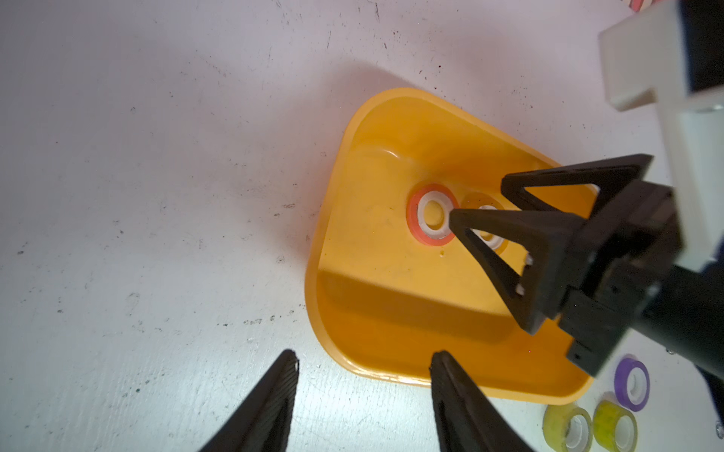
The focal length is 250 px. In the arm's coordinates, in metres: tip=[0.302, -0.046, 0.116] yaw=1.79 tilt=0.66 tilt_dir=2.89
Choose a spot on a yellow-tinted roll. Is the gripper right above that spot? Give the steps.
Yellow-tinted roll: at (566, 421)
Spot straight below the gripper: (335, 332)
Offset right in the image ≈ 0.247 m
Offset up in the image ≈ -0.118 m
Image right, in the arm's axes = (cos(yaw), sin(yaw)) = (cos(1.79), sin(1.79)) = (-0.217, 0.976)
Image up, in the arm's axes = (-sin(yaw), cos(yaw)) = (-0.976, -0.217)
Move = offset right × image right + offset up × image up = 0.247 × (-0.217, 0.976) + (-0.118) × (-0.976, -0.217) = (0.062, 0.267) m
Goal = tip + move = (0.302, -0.046) + (0.062, 0.267) = (0.364, 0.221) m
Distance to move = √(0.062² + 0.267²) = 0.274 m
Lined up (within 0.02 m)? 0.274 ≥ 0.02, so no
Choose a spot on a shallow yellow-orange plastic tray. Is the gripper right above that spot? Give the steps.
Shallow yellow-orange plastic tray: at (403, 298)
Spot straight below the gripper: (335, 332)
Offset right in the image ≈ 0.074 m
Offset up in the image ≈ 0.003 m
Image right, in the arm's axes = (cos(yaw), sin(yaw)) = (cos(1.79), sin(1.79)) = (-0.217, 0.976)
Image up, in the arm's axes = (-sin(yaw), cos(yaw)) = (-0.976, -0.217)
Move = offset right × image right + offset up × image up = 0.074 × (-0.217, 0.976) + 0.003 × (-0.976, -0.217) = (-0.019, 0.072) m
Goal = tip + move = (0.302, -0.046) + (-0.019, 0.072) = (0.283, 0.026) m
Distance to move = √((-0.019)² + 0.072²) = 0.074 m
Lined up (within 0.02 m)? 0.074 ≥ 0.02, so no
